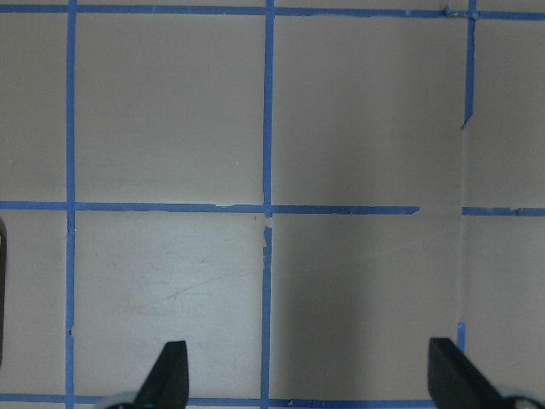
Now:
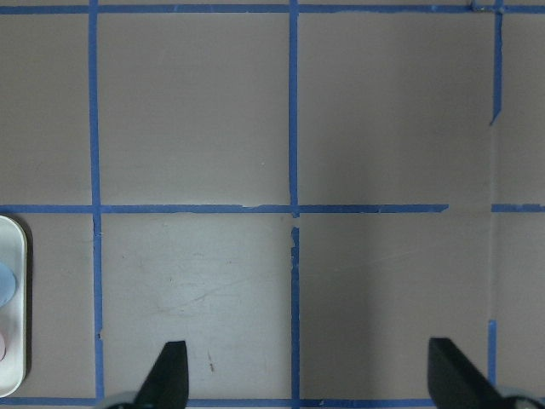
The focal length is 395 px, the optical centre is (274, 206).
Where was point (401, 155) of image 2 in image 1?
[373, 157]
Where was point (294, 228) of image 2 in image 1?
[266, 228]
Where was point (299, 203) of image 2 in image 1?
[272, 203]
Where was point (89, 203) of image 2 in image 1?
[64, 200]
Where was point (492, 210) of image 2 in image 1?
[463, 212]
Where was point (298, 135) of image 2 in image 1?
[272, 135]
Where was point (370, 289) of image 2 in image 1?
[342, 289]
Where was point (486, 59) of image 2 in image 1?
[458, 64]
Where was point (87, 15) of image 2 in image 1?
[66, 14]
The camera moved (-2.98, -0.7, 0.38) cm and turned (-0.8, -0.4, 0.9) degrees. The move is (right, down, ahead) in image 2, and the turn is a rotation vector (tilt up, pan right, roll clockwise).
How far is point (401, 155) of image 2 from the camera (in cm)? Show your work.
Same point in image 1: (373, 157)
Lens distortion: small
Corrected for the turn = (373, 157) rotated by (0.8, 0.4, -0.9) degrees = (375, 150)
Disparity in x = 375 - 401 = -26 px
Pixels from centre = 375 - 274 = 101 px
Depth = (focal length * move right - pixels from centre * move ahead) / disparity = (395 * (-2.98) - 101 * 0.38) / (-26) = (-1177.1 - 38.38) / (-26) = -1215.48 / (-26) = 46.7 cm
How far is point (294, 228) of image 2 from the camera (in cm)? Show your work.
Same point in image 1: (266, 228)
Lens distortion: small
Corrected for the turn = (266, 228) rotated by (0.8, 0.4, -0.9) degrees = (269, 223)
Disparity in x = 269 - 294 = -25 px
Pixels from centre = 269 - 274 = -5 px
Depth = (focal length * move right - pixels from centre * move ahead) / disparity = (395 * (-2.98) - (-5) * 0.38) / (-25) = (-1177.1 - (-1.9)) / (-25) = -1175.2 / (-25) = 47.0 cm
